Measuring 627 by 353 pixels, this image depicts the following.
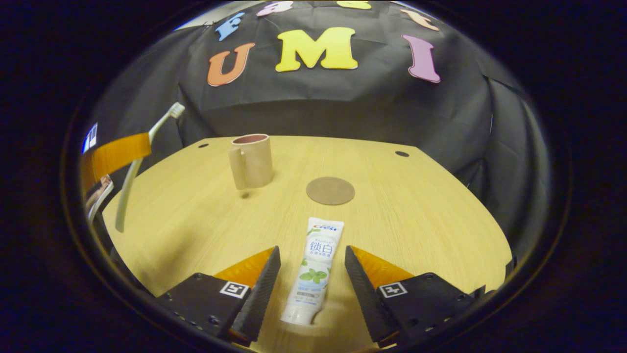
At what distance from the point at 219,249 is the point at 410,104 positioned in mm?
755

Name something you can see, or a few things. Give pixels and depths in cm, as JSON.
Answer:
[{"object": "white toothpaste tube", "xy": [315, 263], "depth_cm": 14.8}, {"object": "wooden desk", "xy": [417, 220], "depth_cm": 22.3}, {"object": "cup", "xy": [251, 160], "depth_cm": 27.2}, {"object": "round brown coaster", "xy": [330, 191], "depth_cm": 30.3}]

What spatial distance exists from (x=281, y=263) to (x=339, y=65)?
70.4 cm

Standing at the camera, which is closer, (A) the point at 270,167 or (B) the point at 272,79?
(A) the point at 270,167

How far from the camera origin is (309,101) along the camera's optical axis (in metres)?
0.555

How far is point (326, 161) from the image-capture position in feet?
1.426

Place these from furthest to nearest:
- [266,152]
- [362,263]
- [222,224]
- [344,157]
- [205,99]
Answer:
1. [205,99]
2. [344,157]
3. [266,152]
4. [222,224]
5. [362,263]

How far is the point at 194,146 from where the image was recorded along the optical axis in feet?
2.014

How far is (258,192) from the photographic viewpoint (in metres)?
0.294

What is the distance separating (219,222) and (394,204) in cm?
31.0

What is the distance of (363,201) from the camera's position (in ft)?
0.903

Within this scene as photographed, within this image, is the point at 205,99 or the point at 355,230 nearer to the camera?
the point at 355,230

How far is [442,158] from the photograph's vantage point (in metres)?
0.559

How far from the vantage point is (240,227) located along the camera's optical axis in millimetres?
210

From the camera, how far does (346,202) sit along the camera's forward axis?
27.4 cm

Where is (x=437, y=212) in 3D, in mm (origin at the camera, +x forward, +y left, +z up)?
(234, -245, -72)

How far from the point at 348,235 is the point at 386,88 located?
603 mm

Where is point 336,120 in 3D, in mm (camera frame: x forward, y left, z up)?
(594, -89, 275)
